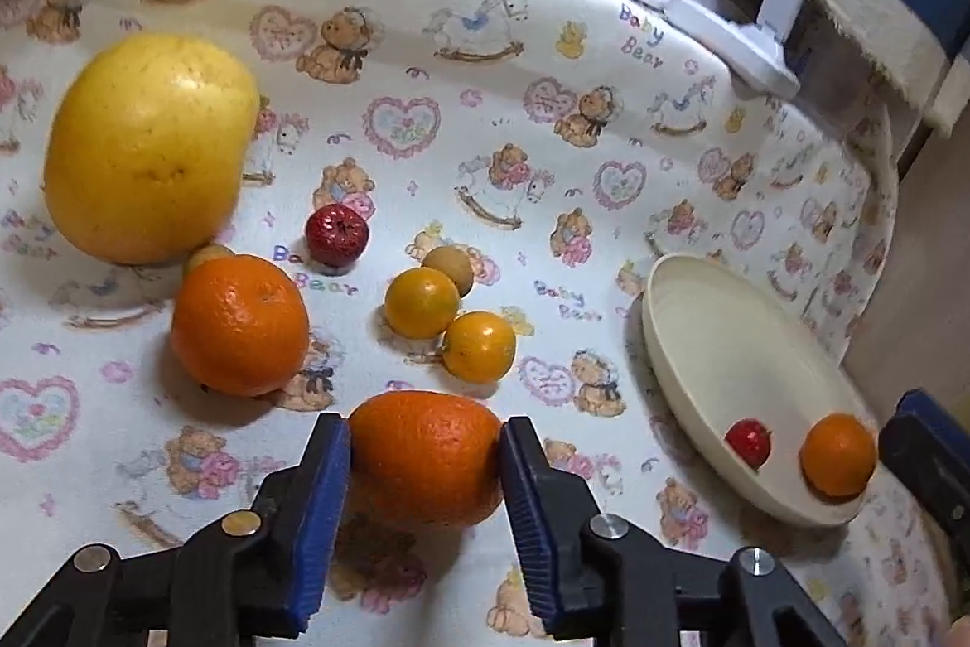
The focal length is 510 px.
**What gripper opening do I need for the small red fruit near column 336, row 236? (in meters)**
0.03m

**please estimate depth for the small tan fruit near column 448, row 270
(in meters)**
0.22m

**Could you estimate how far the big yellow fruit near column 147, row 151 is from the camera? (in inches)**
5in

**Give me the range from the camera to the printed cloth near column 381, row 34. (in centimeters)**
20cm

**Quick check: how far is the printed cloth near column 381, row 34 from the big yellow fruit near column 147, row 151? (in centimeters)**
11cm

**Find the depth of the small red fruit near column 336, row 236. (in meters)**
0.21m

